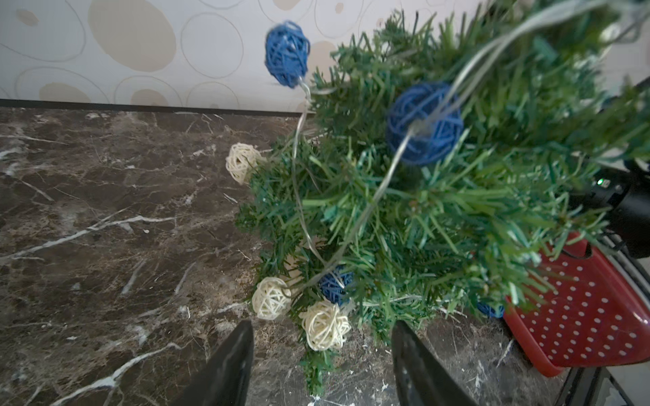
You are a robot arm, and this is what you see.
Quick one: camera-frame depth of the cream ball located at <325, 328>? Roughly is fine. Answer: 6 inches from the camera.
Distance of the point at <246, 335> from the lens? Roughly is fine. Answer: It's roughly 3 inches from the lens.
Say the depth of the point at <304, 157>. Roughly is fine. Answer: Depth: 6 inches.
